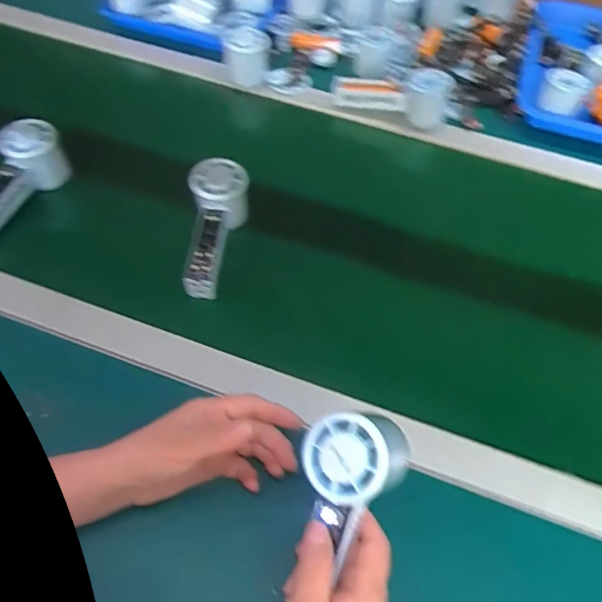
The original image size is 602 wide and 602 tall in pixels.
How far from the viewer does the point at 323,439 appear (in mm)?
346

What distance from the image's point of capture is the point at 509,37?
845 mm

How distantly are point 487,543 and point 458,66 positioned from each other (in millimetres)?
664

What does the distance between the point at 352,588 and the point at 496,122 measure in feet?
2.115

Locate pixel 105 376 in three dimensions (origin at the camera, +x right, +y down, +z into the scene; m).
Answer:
(-0.182, 0.071, 0.500)

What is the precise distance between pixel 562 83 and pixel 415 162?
0.211 metres

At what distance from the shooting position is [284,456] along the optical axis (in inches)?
16.92

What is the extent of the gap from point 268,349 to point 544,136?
1.577ft

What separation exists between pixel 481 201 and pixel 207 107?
16.78 inches

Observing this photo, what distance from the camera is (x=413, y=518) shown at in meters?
0.444

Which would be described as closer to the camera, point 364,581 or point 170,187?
point 364,581

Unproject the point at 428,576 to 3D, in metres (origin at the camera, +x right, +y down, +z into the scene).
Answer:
(0.105, 0.228, 0.429)

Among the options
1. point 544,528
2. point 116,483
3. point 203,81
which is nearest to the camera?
point 116,483

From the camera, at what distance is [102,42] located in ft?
2.612

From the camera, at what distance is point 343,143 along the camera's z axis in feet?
2.589

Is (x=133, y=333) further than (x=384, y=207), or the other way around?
(x=384, y=207)

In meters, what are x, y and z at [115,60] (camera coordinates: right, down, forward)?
(-0.267, -0.346, 0.799)

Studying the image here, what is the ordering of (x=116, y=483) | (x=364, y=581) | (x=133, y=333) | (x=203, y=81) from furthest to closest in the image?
(x=203, y=81) → (x=133, y=333) → (x=116, y=483) → (x=364, y=581)

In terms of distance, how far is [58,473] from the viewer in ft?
1.271

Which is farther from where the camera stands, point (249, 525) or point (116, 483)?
point (249, 525)

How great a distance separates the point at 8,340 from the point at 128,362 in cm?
11.5

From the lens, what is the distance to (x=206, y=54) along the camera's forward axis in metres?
0.800

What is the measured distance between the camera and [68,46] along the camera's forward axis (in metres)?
0.810
